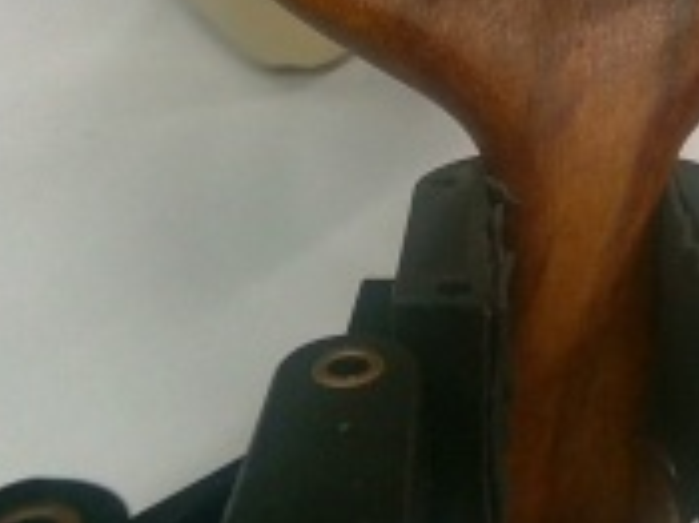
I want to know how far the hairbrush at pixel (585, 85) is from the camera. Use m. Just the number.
0.076
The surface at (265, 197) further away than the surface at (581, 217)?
Yes.
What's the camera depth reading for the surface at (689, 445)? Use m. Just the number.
0.075
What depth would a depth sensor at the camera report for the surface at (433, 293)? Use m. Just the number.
0.071
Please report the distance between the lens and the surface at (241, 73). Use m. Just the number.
0.270
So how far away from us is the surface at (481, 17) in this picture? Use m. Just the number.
0.076
